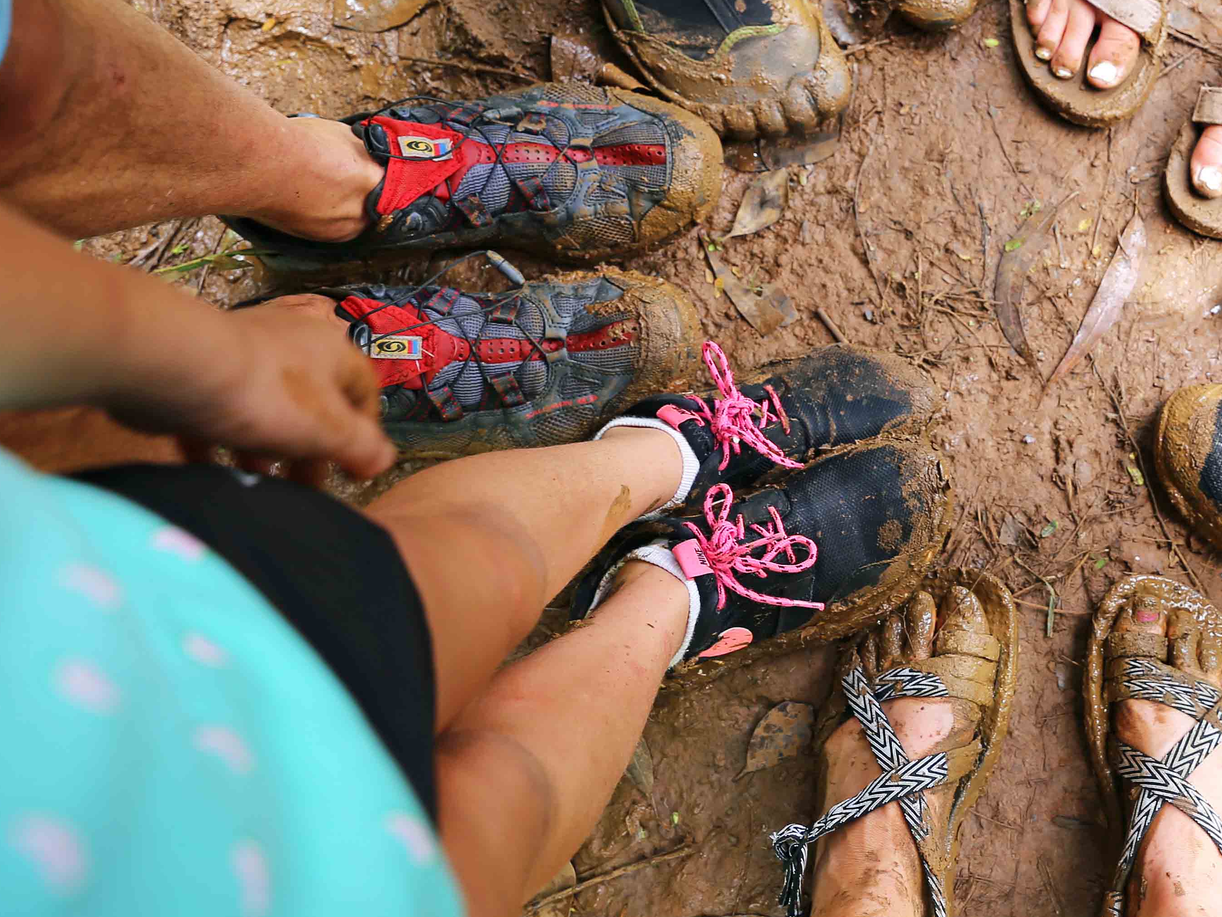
From the lens, the black sneaker with pink laces at pixel (x=793, y=553) is about 24.1 inches away.
In the real scene, the tan strap sandal at pixel (x=935, y=771) and the black sneaker with pink laces at pixel (x=793, y=553) are separated by 5.2 inches, point to point.
In this image, the depth of the tan strap sandal at pixel (x=935, y=771) is roughly 23.0 inches.
